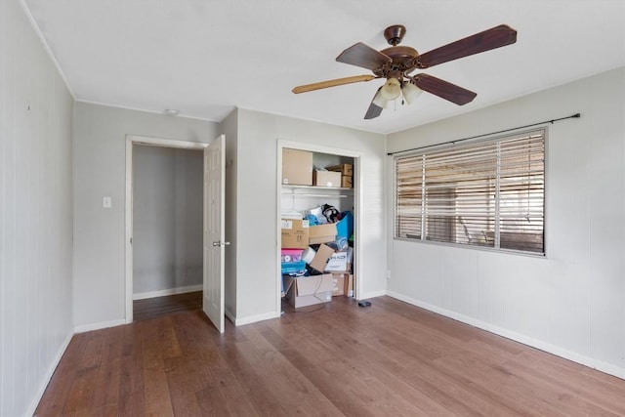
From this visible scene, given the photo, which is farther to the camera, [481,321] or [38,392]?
[481,321]

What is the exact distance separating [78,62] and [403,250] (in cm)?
395

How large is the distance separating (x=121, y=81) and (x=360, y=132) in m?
2.82

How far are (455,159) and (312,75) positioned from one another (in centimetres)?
207

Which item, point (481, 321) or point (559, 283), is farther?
point (481, 321)

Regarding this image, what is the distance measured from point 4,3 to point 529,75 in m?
3.41

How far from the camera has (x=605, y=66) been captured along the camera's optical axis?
93.0 inches

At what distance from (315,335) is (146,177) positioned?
3.25 m

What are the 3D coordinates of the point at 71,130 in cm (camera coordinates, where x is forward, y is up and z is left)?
(301, 77, 237)

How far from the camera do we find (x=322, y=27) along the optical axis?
1866 mm

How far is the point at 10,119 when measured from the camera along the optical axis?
1529mm

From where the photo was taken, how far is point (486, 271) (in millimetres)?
3238

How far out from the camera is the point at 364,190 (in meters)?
4.28

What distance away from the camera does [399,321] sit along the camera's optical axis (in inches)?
137

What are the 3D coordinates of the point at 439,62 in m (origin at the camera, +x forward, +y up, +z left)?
(1.71, 0.81, -0.71)

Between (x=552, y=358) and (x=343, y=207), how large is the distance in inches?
120

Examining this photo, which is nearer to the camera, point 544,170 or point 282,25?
point 282,25

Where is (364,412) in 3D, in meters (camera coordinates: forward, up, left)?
(1.95, -1.30, -0.33)

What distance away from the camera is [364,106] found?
10.8ft

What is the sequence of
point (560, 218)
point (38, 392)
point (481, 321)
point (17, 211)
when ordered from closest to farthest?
point (17, 211) → point (38, 392) → point (560, 218) → point (481, 321)

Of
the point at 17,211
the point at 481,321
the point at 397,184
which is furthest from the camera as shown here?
the point at 397,184

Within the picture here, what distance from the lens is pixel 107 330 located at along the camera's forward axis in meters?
3.17

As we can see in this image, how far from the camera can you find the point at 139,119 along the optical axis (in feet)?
11.1
